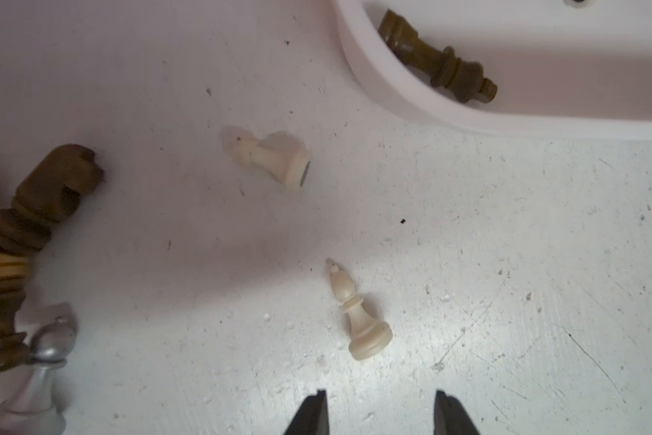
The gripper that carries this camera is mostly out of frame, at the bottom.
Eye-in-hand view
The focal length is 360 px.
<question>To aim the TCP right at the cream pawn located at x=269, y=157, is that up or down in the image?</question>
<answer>Up</answer>
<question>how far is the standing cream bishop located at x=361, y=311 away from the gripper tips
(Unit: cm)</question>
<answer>6.2 centimeters</answer>
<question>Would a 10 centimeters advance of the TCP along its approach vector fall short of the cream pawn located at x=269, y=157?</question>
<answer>No</answer>
